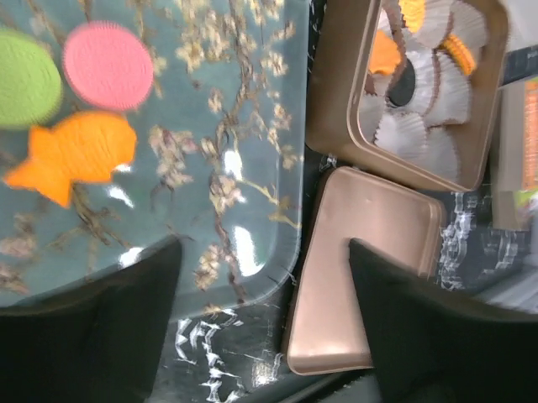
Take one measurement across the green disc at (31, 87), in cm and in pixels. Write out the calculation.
Real span ≈ 4.1 cm
Endpoints: (31, 37), (31, 124)
Span in pixels = 124 - 37 = 87 px
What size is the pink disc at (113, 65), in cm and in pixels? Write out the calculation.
Real span ≈ 4.4 cm
Endpoints: (64, 65), (152, 65)
Span in pixels = 152 - 64 = 88 px
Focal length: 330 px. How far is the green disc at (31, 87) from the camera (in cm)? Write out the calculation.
Depth = focal length * real span / span in pixels = 330 * 4.1 / 87 = 15.6 cm
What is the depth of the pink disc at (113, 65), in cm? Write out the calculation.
Depth = focal length * real span / span in pixels = 330 * 4.4 / 88 = 16.5 cm
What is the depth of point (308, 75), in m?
0.263
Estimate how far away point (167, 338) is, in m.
0.222
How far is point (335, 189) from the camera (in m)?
0.290
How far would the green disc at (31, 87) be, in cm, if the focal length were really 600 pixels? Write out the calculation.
Depth = focal length * real span / span in pixels = 600 * 4.1 / 87 = 28.3 cm
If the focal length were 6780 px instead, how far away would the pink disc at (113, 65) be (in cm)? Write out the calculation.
Depth = focal length * real span / span in pixels = 6780 * 4.4 / 88 = 339.0 cm
